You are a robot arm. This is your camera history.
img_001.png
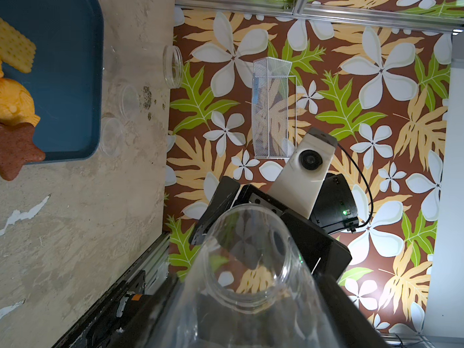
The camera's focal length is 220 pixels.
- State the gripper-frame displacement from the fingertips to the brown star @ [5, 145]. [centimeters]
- left by 22.2 cm; up by 1.0 cm; forward by 12.5 cm
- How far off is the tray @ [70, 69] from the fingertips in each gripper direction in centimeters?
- left by 23.5 cm; up by 5.9 cm; forward by 25.1 cm
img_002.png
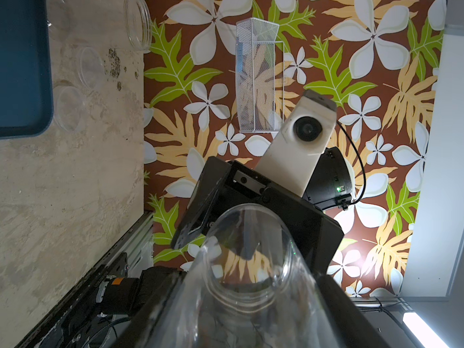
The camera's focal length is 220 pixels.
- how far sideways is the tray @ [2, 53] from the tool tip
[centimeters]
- left by 26.0 cm
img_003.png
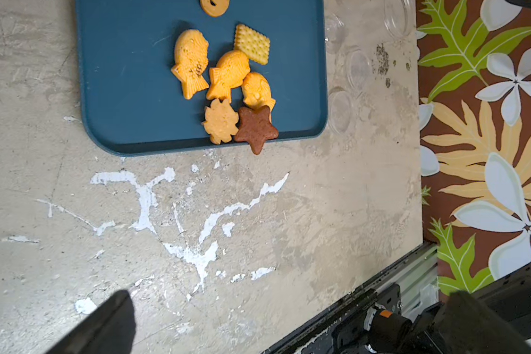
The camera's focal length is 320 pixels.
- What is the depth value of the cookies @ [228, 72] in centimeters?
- 33.7 cm
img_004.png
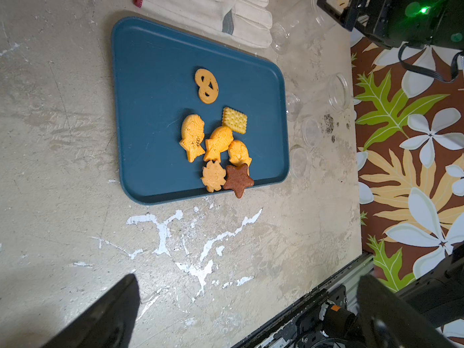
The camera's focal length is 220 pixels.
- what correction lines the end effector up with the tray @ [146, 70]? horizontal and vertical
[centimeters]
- left by 13.3 cm; up by 5.8 cm
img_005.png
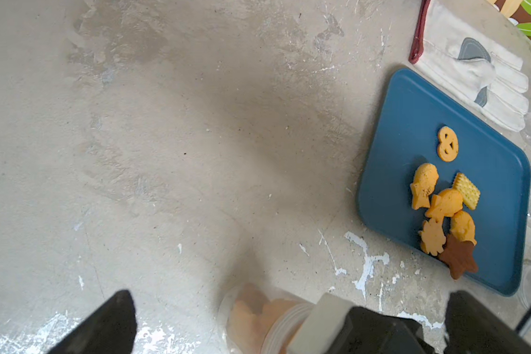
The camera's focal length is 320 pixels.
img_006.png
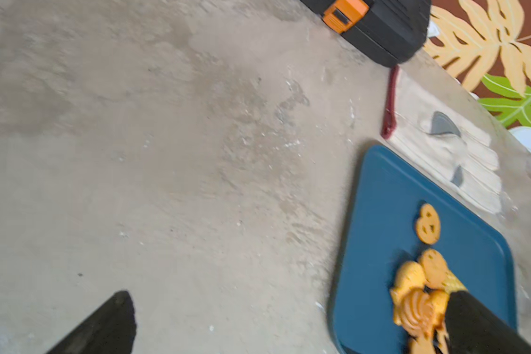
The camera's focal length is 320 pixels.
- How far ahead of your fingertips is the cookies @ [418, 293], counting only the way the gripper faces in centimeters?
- 16.5 cm
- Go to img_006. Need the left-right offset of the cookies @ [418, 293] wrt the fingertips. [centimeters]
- right by 13.5 cm
